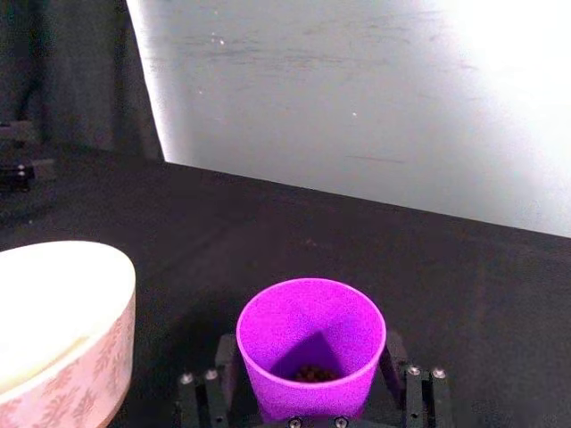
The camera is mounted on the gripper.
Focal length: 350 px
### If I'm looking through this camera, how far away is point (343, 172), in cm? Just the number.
78.5

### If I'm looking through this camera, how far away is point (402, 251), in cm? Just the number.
34.9

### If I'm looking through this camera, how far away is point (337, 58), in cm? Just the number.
68.2

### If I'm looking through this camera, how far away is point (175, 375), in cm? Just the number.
23.7

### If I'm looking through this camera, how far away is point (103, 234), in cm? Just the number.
40.4

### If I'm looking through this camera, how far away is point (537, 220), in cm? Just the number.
63.8

